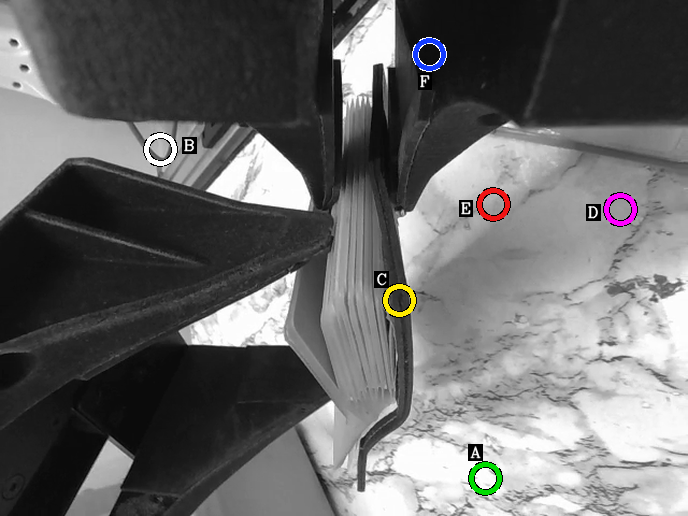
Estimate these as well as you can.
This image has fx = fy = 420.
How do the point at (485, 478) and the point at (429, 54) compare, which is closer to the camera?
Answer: The point at (429, 54) is closer.
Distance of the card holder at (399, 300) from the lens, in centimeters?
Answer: It's roughly 9.4 cm from the lens.
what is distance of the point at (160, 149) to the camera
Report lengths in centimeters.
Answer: Roughly 69.8 cm from the viewpoint.
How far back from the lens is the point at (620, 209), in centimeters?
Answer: Around 16.7 cm.
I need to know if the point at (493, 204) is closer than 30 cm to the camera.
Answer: Yes
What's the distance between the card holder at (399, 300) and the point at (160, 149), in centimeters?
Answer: My estimate is 70.4 cm.
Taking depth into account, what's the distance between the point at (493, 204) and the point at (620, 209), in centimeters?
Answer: They're about 5.8 cm apart.
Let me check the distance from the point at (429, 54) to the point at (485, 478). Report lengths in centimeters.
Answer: Roughly 23.0 cm.
